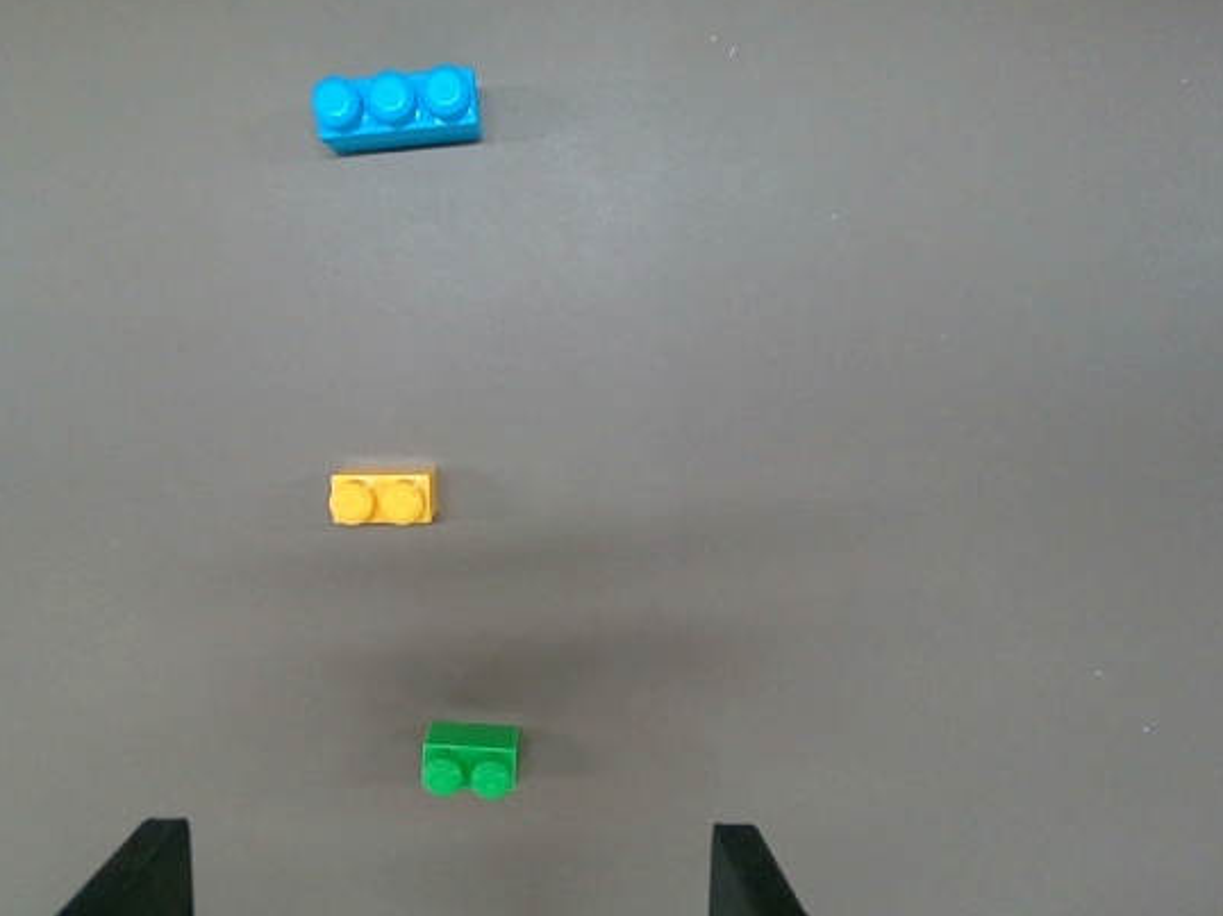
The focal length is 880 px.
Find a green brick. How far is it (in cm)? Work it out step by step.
Pixel: (467, 753)
Opposite edges: (424, 756), (517, 763)
Size in pixels = √((517 - 424)² + (763 - 756)²) = 93 px
Real size ≈ 6.2 cm
Depth = focal length × real size / size in pixels = 880 × 6.2 / 93 = 58.7 cm
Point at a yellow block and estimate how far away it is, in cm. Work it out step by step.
Pixel: (364, 496)
Opposite edges: (330, 496), (435, 496)
Size in pixels = 435 - 330 = 105 px
Real size ≈ 6.5 cm
Depth = focal length × real size / size in pixels = 880 × 6.5 / 105 = 54.5 cm
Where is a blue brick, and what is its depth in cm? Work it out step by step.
Pixel: (392, 110)
Opposite edges: (313, 117), (476, 102)
Size in pixels = √((476 - 313)² + (117 - 102)²) = 164 px
Real size ≈ 9.5 cm
Depth = focal length × real size / size in pixels = 880 × 9.5 / 164 = 51.0 cm
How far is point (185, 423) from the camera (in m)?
0.589
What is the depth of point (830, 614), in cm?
59.9
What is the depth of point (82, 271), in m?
0.572
